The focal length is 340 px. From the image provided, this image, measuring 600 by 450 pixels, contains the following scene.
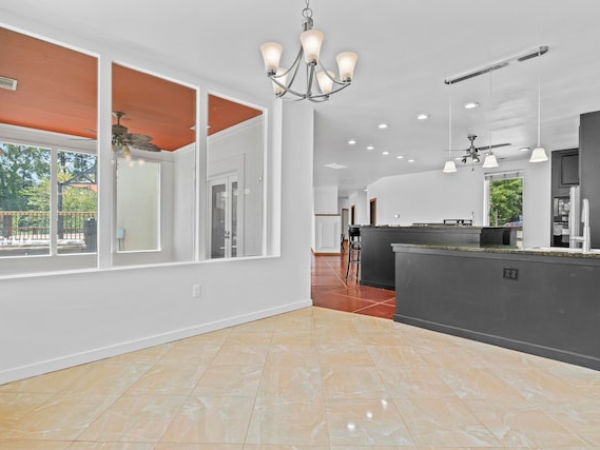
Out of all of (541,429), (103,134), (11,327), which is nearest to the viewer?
(541,429)

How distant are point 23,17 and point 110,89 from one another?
2.29 ft

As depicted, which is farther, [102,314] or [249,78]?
[249,78]

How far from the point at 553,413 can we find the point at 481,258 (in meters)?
1.49

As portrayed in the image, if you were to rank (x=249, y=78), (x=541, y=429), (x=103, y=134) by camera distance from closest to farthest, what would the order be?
(x=541, y=429)
(x=103, y=134)
(x=249, y=78)

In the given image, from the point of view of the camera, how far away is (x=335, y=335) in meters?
3.42

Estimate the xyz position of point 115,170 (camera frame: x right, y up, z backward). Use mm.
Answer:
(-1724, 512, -3166)

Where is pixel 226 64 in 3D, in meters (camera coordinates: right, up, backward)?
(-0.73, 1.58, -3.35)

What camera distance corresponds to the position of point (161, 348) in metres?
3.06

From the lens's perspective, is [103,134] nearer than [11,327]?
No

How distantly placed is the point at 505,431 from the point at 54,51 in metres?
4.13

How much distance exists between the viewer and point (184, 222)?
3.64 m

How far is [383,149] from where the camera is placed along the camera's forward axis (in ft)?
23.8

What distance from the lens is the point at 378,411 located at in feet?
6.61

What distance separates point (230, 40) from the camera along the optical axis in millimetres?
2907

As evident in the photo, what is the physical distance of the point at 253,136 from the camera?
4.26 meters

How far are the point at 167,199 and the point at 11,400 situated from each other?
85.5 inches

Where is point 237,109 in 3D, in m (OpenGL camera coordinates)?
(-0.75, 1.39, -4.07)

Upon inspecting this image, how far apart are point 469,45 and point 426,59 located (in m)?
0.38

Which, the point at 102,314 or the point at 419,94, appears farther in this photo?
the point at 419,94

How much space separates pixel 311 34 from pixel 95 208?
2298mm

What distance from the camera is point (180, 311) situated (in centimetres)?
332

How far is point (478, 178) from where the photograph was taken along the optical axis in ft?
30.6
